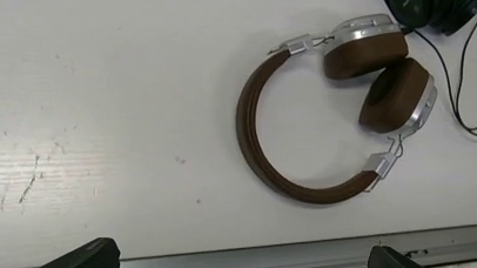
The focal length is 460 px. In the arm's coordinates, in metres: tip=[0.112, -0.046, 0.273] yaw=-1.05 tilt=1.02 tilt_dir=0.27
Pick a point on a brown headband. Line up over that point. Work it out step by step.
Brown headband: pixel (344, 192)
Spot straight below the gripper: (135, 242)
Error right in the image ≈ 0.190 m
Error up in the image ≈ 0.050 m
Image right, in the arm's axes = (cos(yaw), sin(yaw)) = (cos(-1.05), sin(-1.05)) = (0.498, -0.867)
Image up, in the arm's axes = (-sin(yaw), cos(yaw)) = (0.867, 0.498)
Move = error right × image right + error up × image up = 0.190 × (0.498, -0.867) + 0.050 × (0.867, 0.498) = (0.138, -0.140) m
New position = tip + move = (0.112, -0.046) + (0.138, -0.140) = (0.250, -0.186) m
Distance to move = √(0.138² + (-0.140)²) = 0.197 m
Lined up before the move (within 0.02 m)? 0.197 ≥ 0.02, so no
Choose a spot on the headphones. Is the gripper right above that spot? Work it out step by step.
Headphones: pixel (365, 45)
Spot straight below the gripper: (135, 242)
Error right in the image ≈ 0.189 m
Error up in the image ≈ 0.180 m
Image right, in the arm's axes = (cos(yaw), sin(yaw)) = (cos(-1.05), sin(-1.05)) = (0.498, -0.867)
Image up, in the arm's axes = (-sin(yaw), cos(yaw)) = (0.867, 0.498)
Move = error right × image right + error up × image up = 0.189 × (0.498, -0.867) + 0.180 × (0.867, 0.498) = (0.250, -0.074) m
New position = tip + move = (0.112, -0.046) + (0.250, -0.074) = (0.362, -0.120) m
Distance to move = √(0.250² + (-0.074)²) = 0.261 m
Lined up (within 0.02 m)? 0.261 ≥ 0.02, so no
